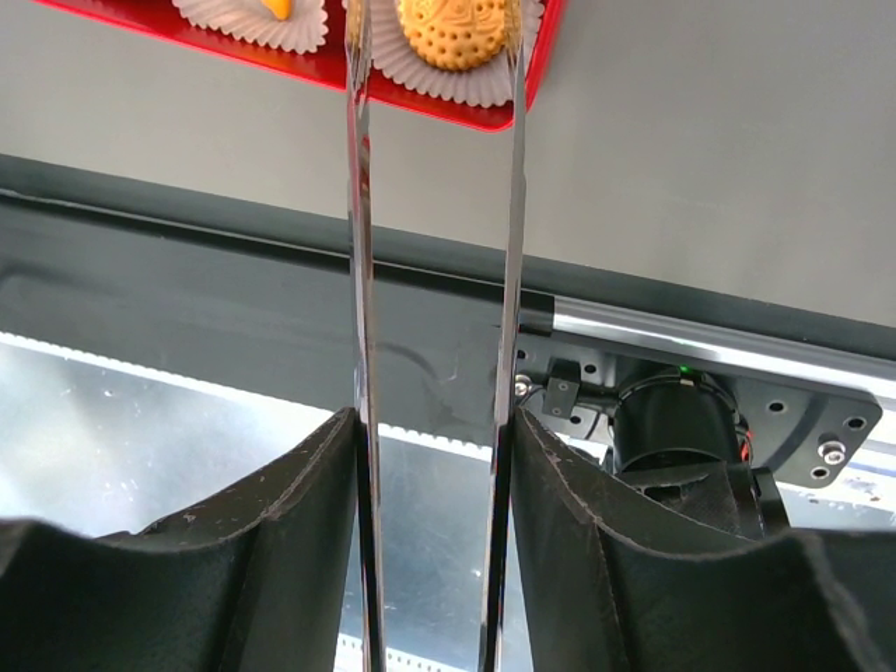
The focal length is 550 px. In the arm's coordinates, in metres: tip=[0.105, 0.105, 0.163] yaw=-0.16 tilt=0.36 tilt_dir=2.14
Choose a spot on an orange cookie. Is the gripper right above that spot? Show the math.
Orange cookie: at (452, 34)
Spot straight below the gripper: (516, 206)
Error right in the image ≈ -0.029 m
Error up in the image ≈ 0.078 m
Image right, in the arm's axes = (cos(yaw), sin(yaw)) = (cos(-0.16), sin(-0.16)) = (0.987, -0.159)
Image up, in the arm's axes = (-sin(yaw), cos(yaw)) = (0.159, 0.987)
Move = error right × image right + error up × image up = -0.029 × (0.987, -0.159) + 0.078 × (0.159, 0.987) = (-0.016, 0.082) m
New position = tip + move = (0.105, 0.105) + (-0.016, 0.082) = (0.089, 0.187) m
Distance to move = √((-0.016)² + 0.082²) = 0.084 m
Lined up (within 0.02 m)? 0.084 ≥ 0.02, so no
